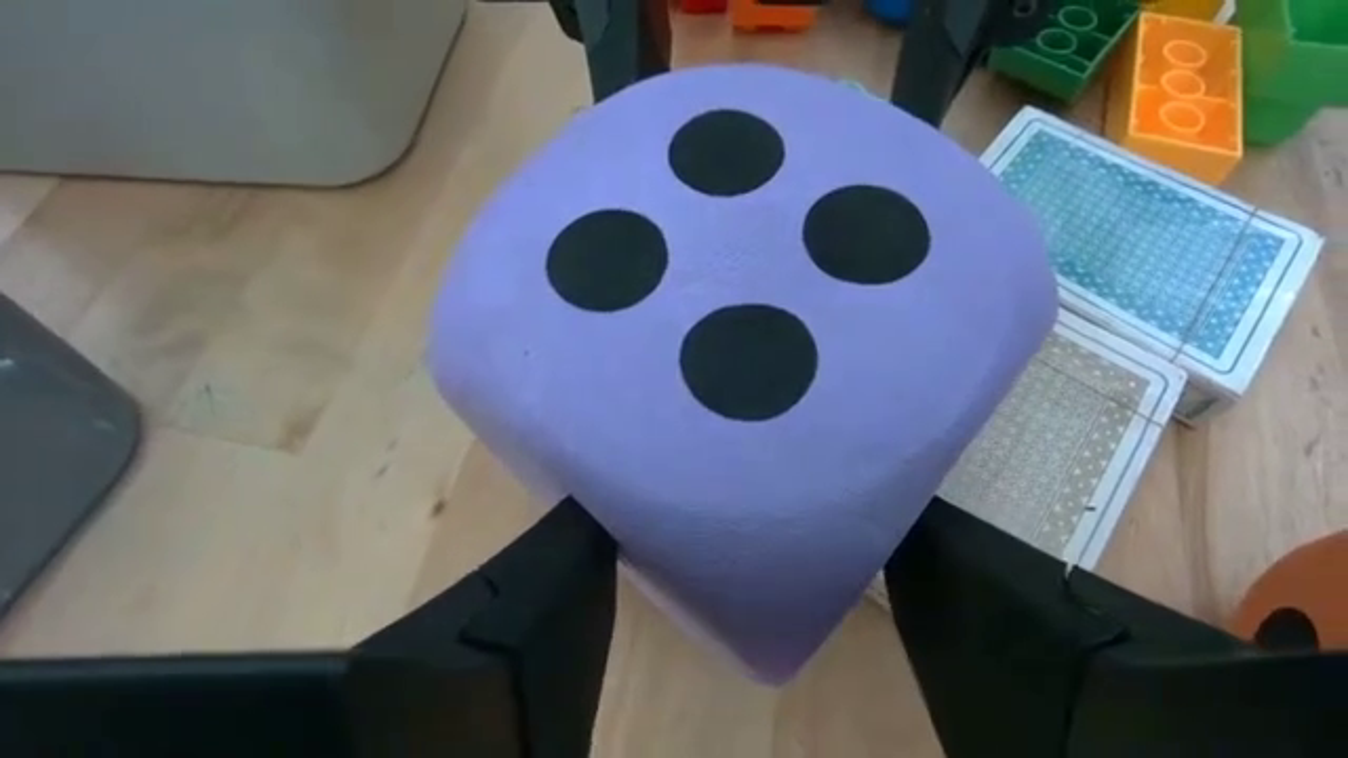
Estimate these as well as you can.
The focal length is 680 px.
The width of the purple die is 0.067 m.
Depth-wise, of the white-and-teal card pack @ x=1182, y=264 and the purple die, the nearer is the purple die.
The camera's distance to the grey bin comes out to 0.202 m.
